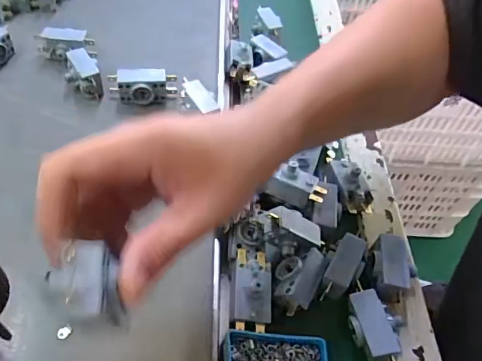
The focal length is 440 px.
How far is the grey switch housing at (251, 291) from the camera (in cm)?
32.6
